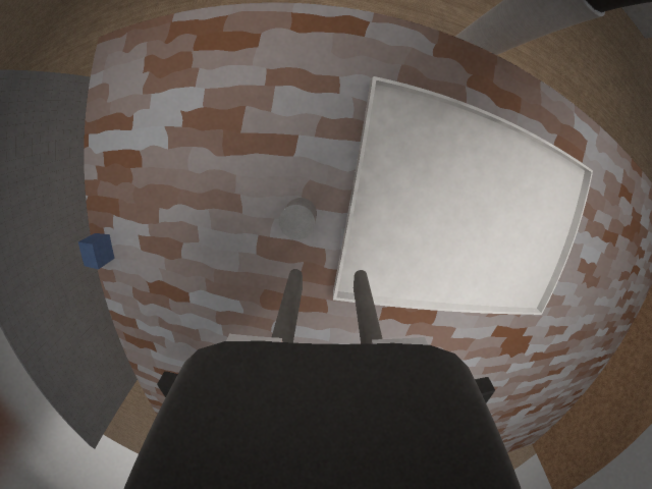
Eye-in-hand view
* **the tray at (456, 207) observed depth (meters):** 0.211
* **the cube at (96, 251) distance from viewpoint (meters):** 0.208
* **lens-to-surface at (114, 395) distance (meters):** 0.474
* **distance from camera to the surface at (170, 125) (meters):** 0.189
